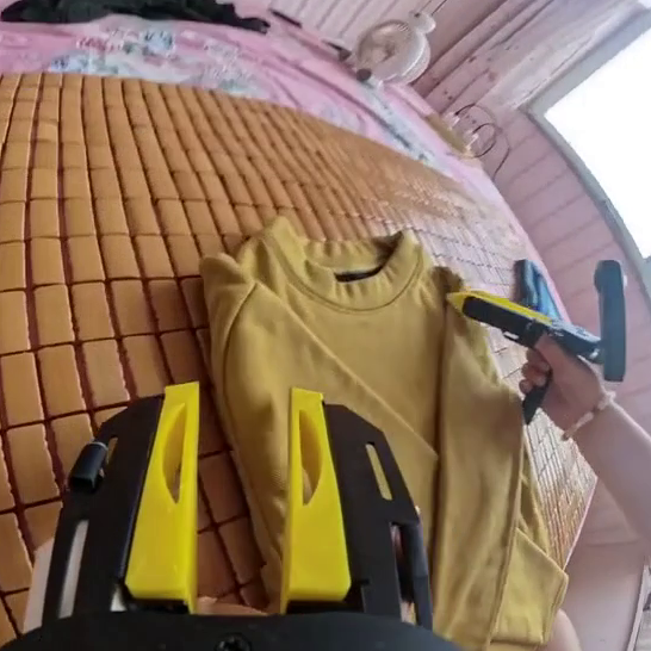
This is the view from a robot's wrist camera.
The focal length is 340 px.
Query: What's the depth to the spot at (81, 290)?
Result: Roughly 20.0 centimetres.
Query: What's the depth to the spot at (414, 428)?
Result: Roughly 33.2 centimetres.
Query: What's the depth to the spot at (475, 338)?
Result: Roughly 45.6 centimetres.
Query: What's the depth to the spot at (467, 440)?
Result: Roughly 35.9 centimetres.
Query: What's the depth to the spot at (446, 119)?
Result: Roughly 133.5 centimetres.
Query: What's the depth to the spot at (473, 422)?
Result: Roughly 37.6 centimetres.
